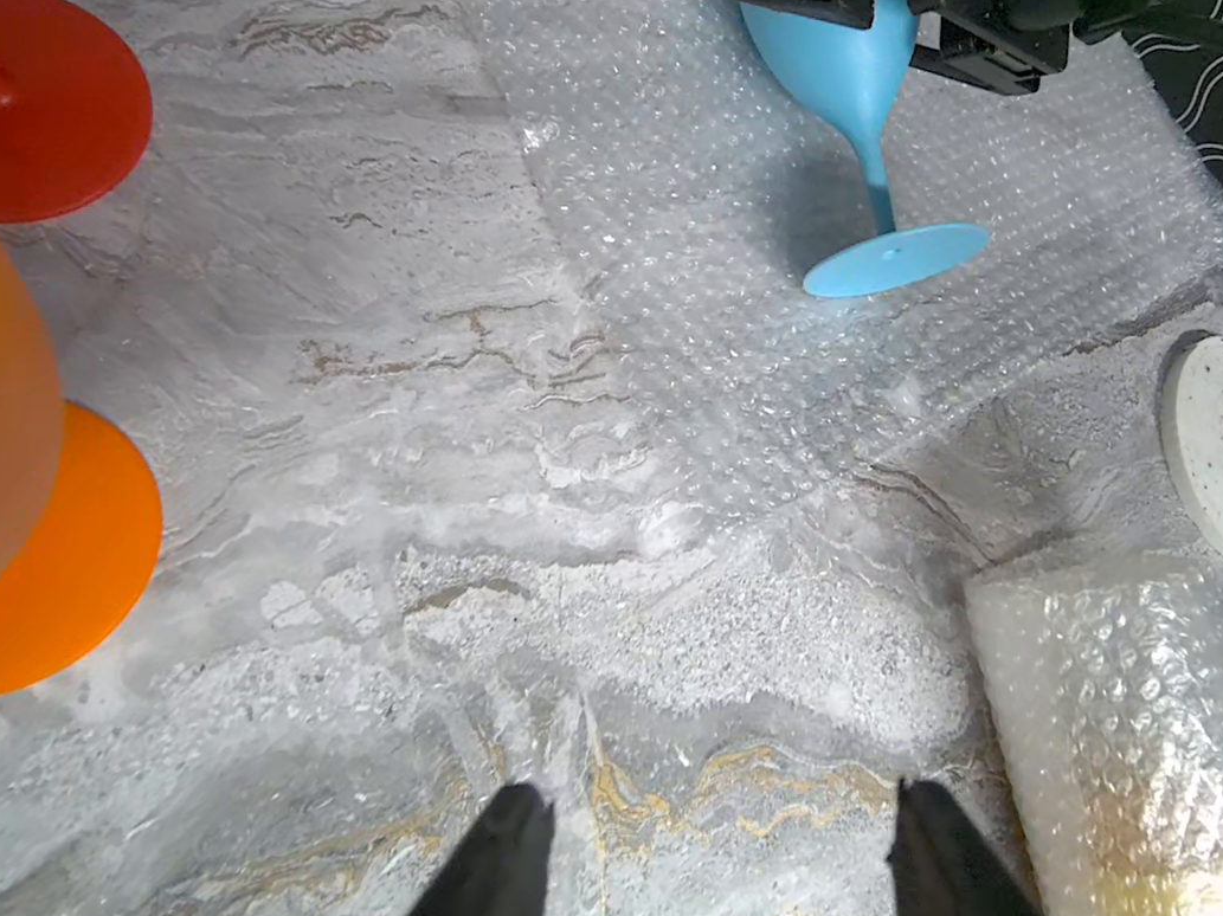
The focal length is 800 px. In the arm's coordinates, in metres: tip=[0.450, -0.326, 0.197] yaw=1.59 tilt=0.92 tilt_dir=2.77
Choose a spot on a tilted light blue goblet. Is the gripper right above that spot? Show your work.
Tilted light blue goblet: pixel (838, 70)
Spot straight below the gripper: (476, 760)
Gap right in the image: about 0.106 m
Gap up in the image: about 0.238 m
Image right, in the arm's axes = (cos(yaw), sin(yaw)) = (cos(1.59), sin(1.59)) = (-0.019, 1.000)
Image up, in the arm's axes = (-sin(yaw), cos(yaw)) = (-1.000, -0.019)
Move = gap right * image right + gap up * image up = 0.106 * (-0.019, 1.000) + 0.238 * (-1.000, -0.019) = (-0.240, 0.101) m
New position = tip + move = (0.450, -0.326) + (-0.240, 0.101) = (0.210, -0.225) m
Distance to move = sqrt((-0.240)^2 + 0.101^2) = 0.260 m
Lined up (within 0.02 m)? 0.260 >= 0.02, so no
